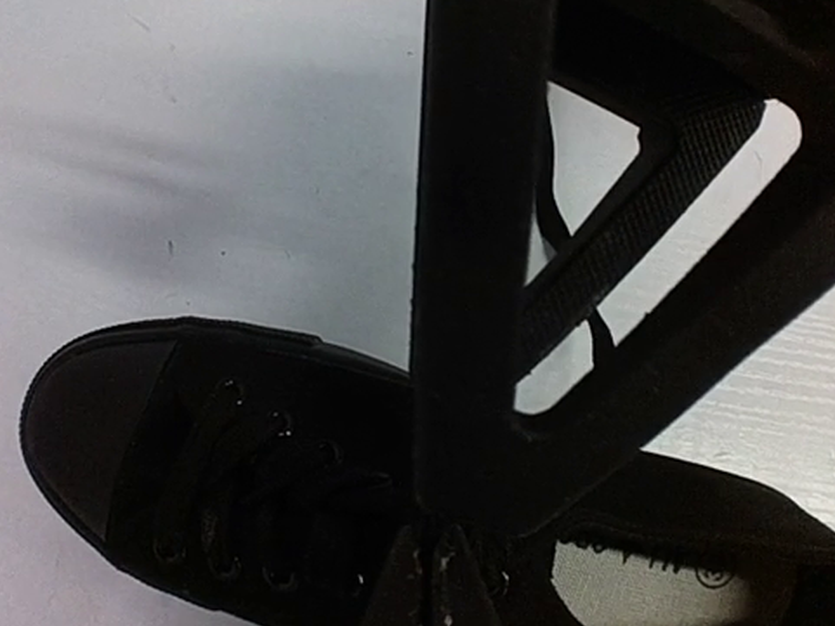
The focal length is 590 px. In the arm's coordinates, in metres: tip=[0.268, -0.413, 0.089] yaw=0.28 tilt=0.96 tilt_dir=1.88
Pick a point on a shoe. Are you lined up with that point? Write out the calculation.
Shoe: at (230, 458)
Going straight down, the gripper lands at: (449, 546)
Error right in the picture ≈ -0.055 m
Error up in the picture ≈ 0.019 m
Picture right, in the arm's axes = (cos(yaw), sin(yaw)) = (cos(0.28), sin(0.28)) = (0.961, 0.276)
Picture up, in the arm's axes = (-sin(yaw), cos(yaw)) = (-0.276, 0.961)
Move = error right · picture right + error up · picture up = -0.055 · (0.961, 0.276) + 0.019 · (-0.276, 0.961) = (-0.058, 0.003) m
Goal = tip + move = (0.268, -0.413) + (-0.058, 0.003) = (0.210, -0.410) m
Distance to move = √((-0.058)² + 0.003²) = 0.058 m
Lined up (within 0.02 m)? 0.058 ≥ 0.02, so no
